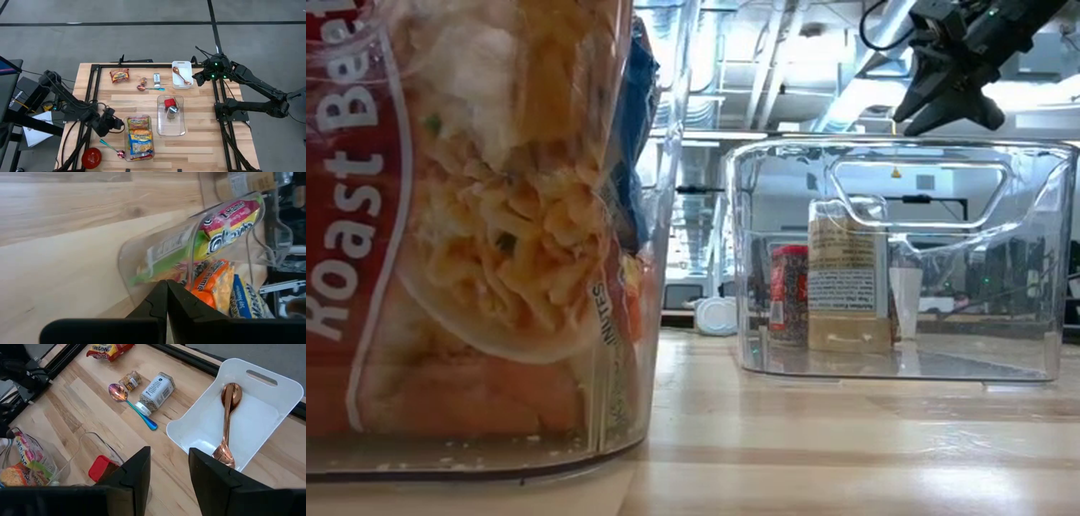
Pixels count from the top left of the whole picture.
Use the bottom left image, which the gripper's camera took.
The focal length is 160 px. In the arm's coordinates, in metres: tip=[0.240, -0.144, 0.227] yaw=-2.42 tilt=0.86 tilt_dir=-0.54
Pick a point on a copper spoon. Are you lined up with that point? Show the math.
Copper spoon: pixel (227, 423)
Where the gripper would land if lowered vertically: (202, 487)
Gap right in the image: about 0.063 m
Gap up in the image: about 0.117 m
Image right, in the arm's axes = (cos(yaw), sin(yaw)) = (cos(-2.42), sin(-2.42)) = (-0.751, -0.661)
Image up, in the arm's axes = (-sin(yaw), cos(yaw)) = (0.661, -0.751)
Move = gap right * image right + gap up * image up = 0.063 * (-0.751, -0.661) + 0.117 * (0.661, -0.751) = (0.030, -0.130) m
Goal = tip + move = (0.240, -0.144) + (0.030, -0.130) = (0.270, -0.274) m
Distance to move = sqrt(0.030^2 + (-0.130)^2) = 0.133 m
Lined up (within 0.02 m)? 0.133 >= 0.02, so no
